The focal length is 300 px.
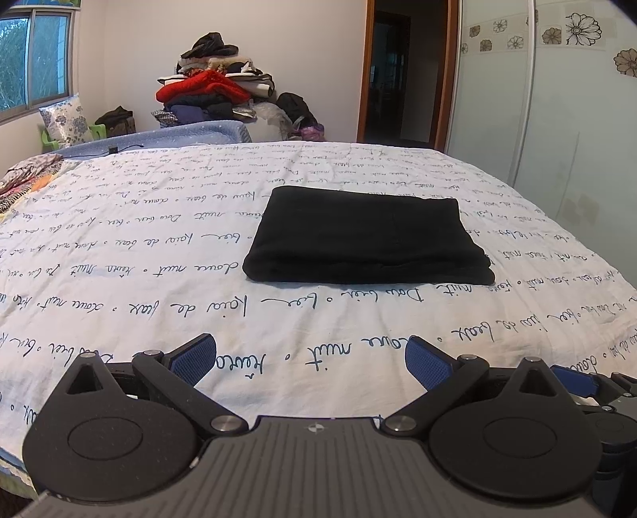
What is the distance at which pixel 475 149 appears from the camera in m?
1.243

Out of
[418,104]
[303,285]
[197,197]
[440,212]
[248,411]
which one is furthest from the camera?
[418,104]

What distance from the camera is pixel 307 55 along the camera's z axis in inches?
86.91

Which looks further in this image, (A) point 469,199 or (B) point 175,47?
(B) point 175,47

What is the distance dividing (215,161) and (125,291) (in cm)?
50.0

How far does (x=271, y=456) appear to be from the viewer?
5.0 cm

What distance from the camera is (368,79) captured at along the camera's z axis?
2367 mm

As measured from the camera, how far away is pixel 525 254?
0.349m

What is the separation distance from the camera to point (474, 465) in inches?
1.67

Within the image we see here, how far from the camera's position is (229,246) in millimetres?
334

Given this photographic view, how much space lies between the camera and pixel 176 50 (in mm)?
1977

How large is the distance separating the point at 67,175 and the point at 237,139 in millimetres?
751

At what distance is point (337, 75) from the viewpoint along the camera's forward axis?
234.3cm

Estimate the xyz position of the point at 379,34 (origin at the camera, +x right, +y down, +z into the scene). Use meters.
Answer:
(0.748, -2.704, 2.585)

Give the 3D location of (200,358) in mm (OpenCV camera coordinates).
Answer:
(-51, 40, 120)

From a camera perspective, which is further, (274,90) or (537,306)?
(274,90)

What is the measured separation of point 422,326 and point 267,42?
9.326ft

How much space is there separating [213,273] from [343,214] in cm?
18.9

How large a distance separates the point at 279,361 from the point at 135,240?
10.90 inches

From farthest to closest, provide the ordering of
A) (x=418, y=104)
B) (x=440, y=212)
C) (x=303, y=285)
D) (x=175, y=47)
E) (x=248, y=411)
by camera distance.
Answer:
(x=418, y=104)
(x=175, y=47)
(x=440, y=212)
(x=303, y=285)
(x=248, y=411)

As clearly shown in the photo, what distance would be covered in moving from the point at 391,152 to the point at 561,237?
20.96 inches

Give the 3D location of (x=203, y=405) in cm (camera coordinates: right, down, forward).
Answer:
(-2.9, 3.5, 6.6)

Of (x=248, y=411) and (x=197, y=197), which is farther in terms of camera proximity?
(x=197, y=197)
